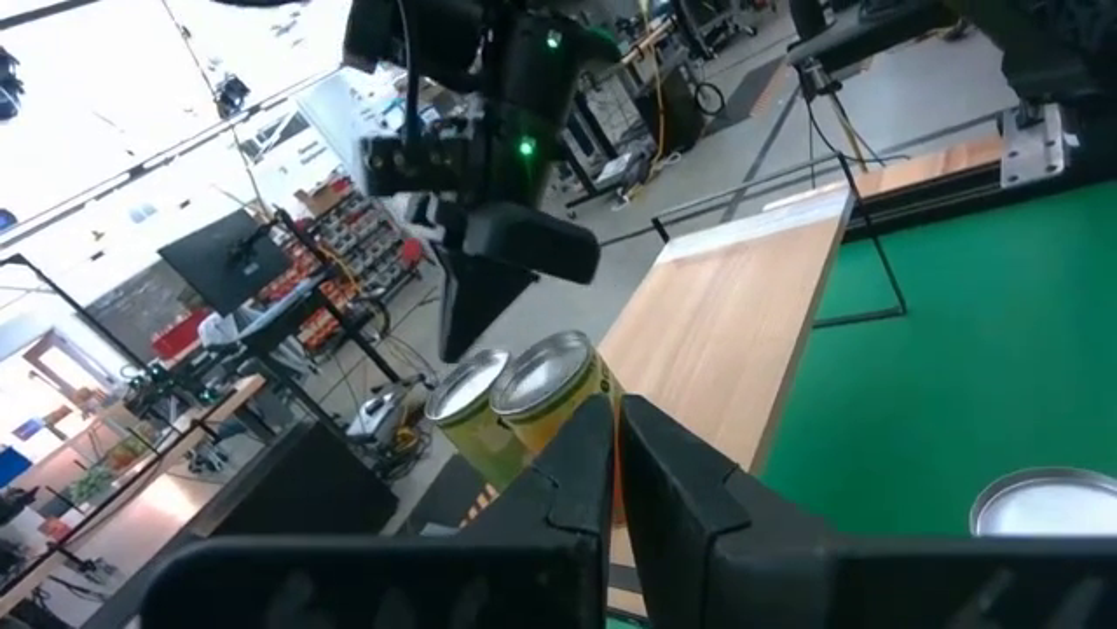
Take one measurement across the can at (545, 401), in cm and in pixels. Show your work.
Physical size ≈ 6.1 cm
Opposite edges: (510, 425), (604, 362)
Size in the image = √((604 − 510)² + (425 − 362)²) = 113 px
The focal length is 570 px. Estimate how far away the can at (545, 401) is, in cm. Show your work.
Depth = focal length × physical size ÷ size in the image = 570 × 6.1 ÷ 113 = 30.8 cm
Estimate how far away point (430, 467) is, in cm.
278.9
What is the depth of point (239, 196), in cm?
468.2
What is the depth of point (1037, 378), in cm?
41.7
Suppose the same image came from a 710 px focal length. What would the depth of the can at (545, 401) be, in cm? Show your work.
Depth = focal length × physical size ÷ size in the image = 710 × 6.1 ÷ 113 = 38.3 cm
